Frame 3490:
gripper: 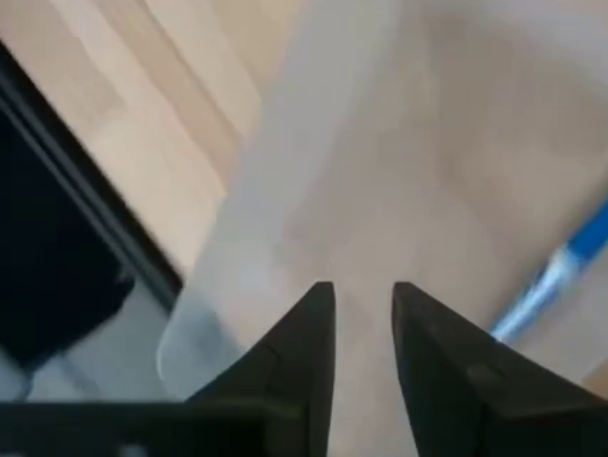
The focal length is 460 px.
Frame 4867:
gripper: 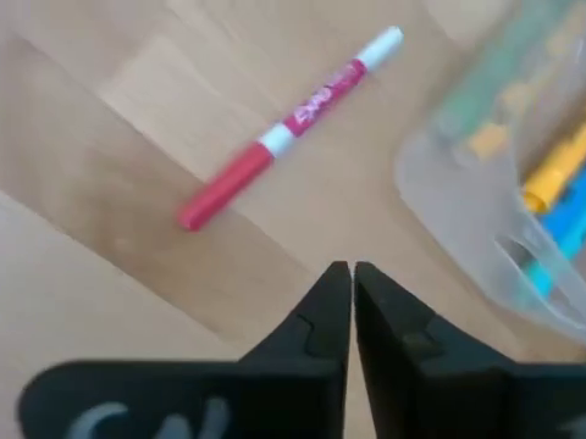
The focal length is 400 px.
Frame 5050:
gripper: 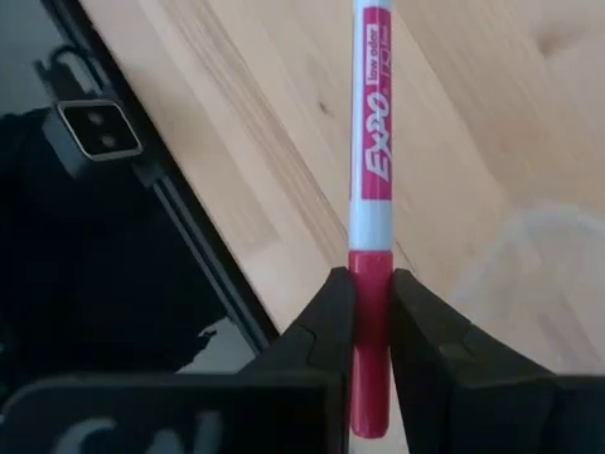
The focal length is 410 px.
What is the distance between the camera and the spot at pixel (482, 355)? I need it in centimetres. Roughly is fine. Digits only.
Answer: 6
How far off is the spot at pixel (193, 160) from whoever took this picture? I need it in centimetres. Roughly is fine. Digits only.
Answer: 31
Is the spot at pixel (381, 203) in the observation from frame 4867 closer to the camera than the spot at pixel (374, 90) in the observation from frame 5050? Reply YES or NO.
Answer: NO.
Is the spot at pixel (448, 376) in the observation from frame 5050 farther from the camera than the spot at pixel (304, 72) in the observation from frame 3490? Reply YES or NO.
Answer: NO.
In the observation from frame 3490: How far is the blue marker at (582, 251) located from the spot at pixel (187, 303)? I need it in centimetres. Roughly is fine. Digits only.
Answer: 22
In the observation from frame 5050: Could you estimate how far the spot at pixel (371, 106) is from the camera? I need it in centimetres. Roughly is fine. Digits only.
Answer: 10
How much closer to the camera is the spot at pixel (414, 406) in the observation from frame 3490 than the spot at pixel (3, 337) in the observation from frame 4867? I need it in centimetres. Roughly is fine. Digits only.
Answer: 6
